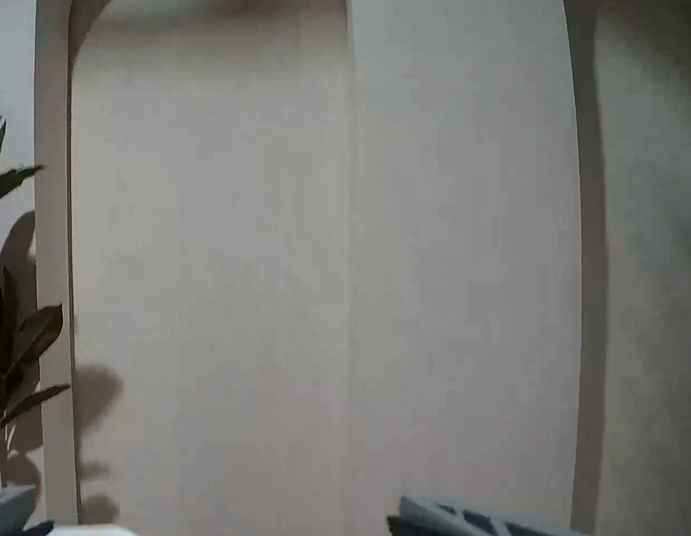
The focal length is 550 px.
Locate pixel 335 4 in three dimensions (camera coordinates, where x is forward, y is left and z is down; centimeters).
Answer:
(152.0, 1.4, -71.4)

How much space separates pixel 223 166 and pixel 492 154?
0.671 m

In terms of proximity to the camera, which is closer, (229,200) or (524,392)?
(524,392)

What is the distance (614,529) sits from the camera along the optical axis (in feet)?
4.753

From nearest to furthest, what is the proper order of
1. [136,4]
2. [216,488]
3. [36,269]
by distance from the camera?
[36,269] → [216,488] → [136,4]

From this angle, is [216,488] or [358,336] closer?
[358,336]

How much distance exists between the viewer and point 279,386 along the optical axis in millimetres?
1438

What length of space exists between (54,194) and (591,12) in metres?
1.542

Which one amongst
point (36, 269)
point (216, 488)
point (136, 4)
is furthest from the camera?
point (136, 4)

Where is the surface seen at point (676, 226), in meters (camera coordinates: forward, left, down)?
(1.519, -0.881, -0.117)

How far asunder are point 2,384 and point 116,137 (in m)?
0.756

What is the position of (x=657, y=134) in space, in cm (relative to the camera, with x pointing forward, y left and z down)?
(153.9, -83.9, -36.2)

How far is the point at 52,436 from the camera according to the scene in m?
1.281

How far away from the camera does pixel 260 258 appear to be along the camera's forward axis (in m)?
1.462

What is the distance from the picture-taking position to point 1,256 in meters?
1.244

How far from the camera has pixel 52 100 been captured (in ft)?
4.528

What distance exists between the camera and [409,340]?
4.193 ft

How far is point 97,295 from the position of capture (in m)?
1.445

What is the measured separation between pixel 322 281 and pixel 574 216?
60.4cm

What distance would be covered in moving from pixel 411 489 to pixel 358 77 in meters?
0.962

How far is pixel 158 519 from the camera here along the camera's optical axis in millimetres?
1401

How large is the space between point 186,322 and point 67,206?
1.588 feet
